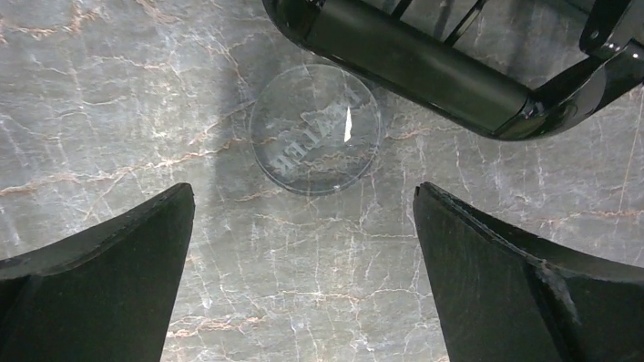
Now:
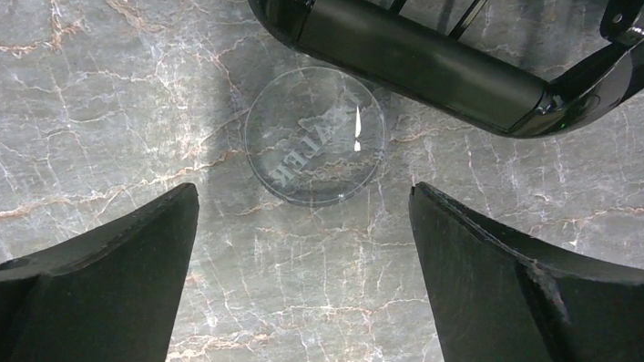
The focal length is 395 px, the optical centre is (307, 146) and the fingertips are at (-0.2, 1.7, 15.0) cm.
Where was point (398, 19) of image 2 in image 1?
[399, 24]
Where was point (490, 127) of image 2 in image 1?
[478, 129]
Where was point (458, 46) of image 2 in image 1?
[453, 52]
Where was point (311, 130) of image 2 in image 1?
[312, 123]
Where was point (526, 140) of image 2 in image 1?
[510, 143]
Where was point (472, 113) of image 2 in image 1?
[462, 115]
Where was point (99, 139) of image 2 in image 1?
[110, 122]
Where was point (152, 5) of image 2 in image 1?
out of view
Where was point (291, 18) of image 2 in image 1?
[300, 17]
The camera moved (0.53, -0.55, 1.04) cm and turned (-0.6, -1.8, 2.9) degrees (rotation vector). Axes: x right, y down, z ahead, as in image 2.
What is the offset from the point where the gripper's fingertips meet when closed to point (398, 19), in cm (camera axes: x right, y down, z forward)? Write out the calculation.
Match in image 1: (399, 24)
Lens distortion: small
Corrected for the turn = (399, 24) rotated by (0.6, 1.8, -2.9) degrees = (406, 14)
Shift in x = 406 - 398 = 8 px, too small to triangulate
Depth ≈ 13.5 cm
Right of the camera = (x - centre x) · depth / focal length = (398 - 307) · 13.5 / 395 = 3.1 cm
Down from the camera = (y - centre y) · depth / focal length = (19 - 146) · 13.5 / 395 = -4.3 cm
From the fingertips = (right, down, depth) - fingertips = (3.1, -4.3, 13.5) - (-0.2, 1.7, 15.0) = (3.3, -6.0, -1.5) cm
If I closed now, would that point be between the fingertips? no
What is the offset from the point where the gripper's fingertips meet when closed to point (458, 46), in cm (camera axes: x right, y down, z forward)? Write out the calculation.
Match in image 1: (453, 52)
Lens distortion: small
Corrected for the turn = (453, 52) rotated by (0.6, 1.8, -2.9) degrees = (463, 39)
Shift in y = 39 - 46 = -7 px, too small to triangulate
Depth ≈ 13.8 cm
Right of the camera = (x - centre x) · depth / focal length = (458 - 307) · 13.8 / 395 = 5.3 cm
Down from the camera = (y - centre y) · depth / focal length = (46 - 146) · 13.8 / 395 = -3.5 cm
From the fingertips = (right, down, depth) - fingertips = (5.3, -3.5, 13.8) - (-0.2, 1.7, 15.0) = (5.5, -5.2, -1.2) cm
If I closed now, would that point be between the fingertips? no
